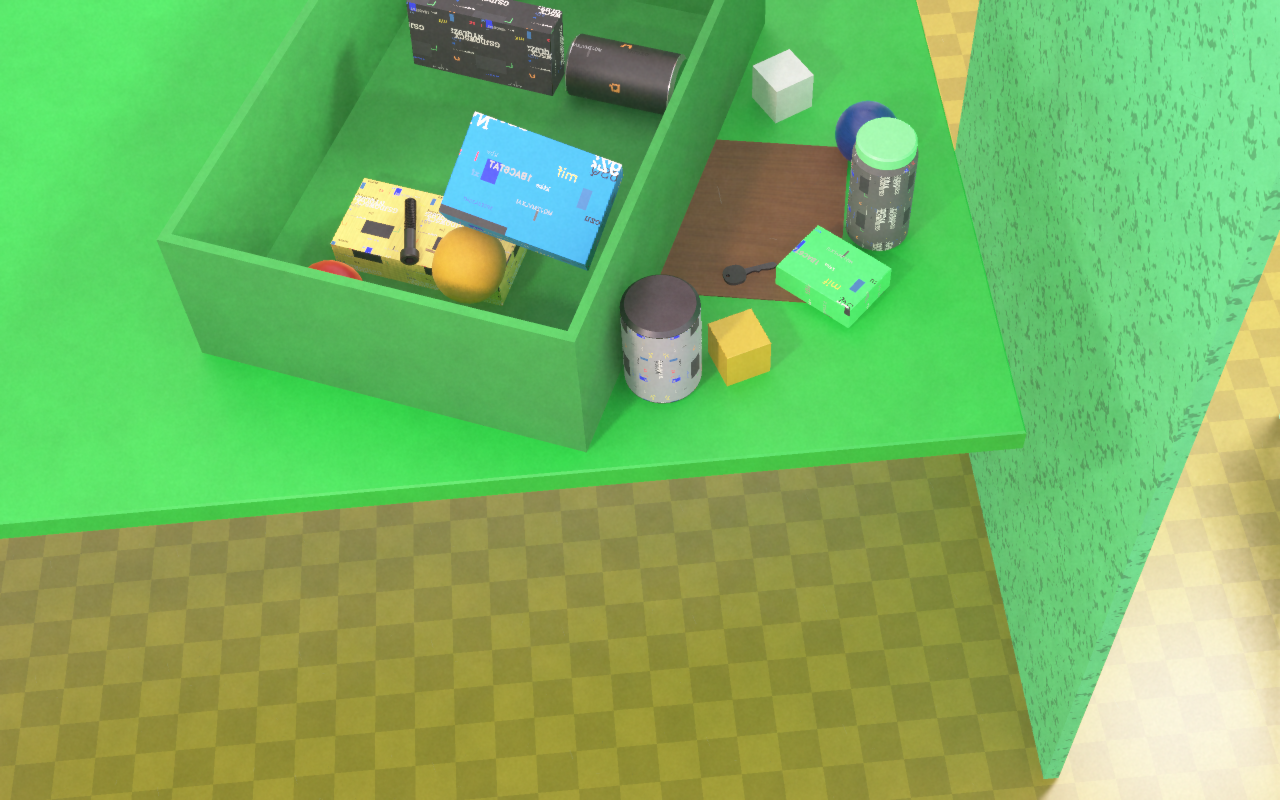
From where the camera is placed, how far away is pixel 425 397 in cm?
163.5

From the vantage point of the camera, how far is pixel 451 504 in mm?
2560

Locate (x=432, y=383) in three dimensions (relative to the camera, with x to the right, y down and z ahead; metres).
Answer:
(-0.192, -0.015, 1.611)

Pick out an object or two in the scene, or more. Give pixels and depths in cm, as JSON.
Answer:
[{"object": "cube", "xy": [782, 86], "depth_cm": 182.1}, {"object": "key", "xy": [741, 273], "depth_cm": 173.1}]

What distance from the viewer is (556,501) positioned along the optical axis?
2556 mm

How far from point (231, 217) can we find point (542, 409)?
0.367 metres

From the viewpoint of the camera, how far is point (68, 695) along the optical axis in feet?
7.885

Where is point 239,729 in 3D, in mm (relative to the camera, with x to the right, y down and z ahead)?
(-544, 448, 2365)

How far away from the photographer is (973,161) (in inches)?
93.53

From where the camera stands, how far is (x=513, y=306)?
172.0 centimetres

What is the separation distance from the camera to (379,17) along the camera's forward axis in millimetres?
1895

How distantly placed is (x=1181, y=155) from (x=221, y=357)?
91.9cm

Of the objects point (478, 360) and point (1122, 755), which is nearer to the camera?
point (478, 360)

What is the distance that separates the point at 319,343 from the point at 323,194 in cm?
25.6

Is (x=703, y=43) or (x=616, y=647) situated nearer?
(x=703, y=43)

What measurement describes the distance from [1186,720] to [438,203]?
4.139 feet

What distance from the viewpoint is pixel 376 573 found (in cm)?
249.7

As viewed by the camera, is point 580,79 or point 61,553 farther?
point 61,553
